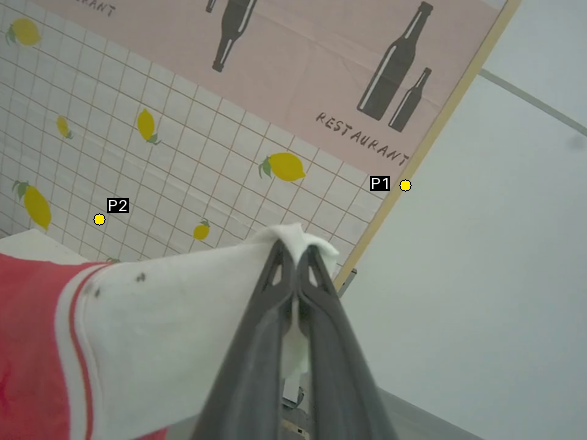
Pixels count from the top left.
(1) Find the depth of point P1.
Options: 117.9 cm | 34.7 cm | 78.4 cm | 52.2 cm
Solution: 52.2 cm
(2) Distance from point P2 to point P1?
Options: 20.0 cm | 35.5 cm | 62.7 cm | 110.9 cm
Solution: 62.7 cm
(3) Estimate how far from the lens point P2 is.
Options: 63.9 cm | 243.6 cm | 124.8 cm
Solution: 63.9 cm
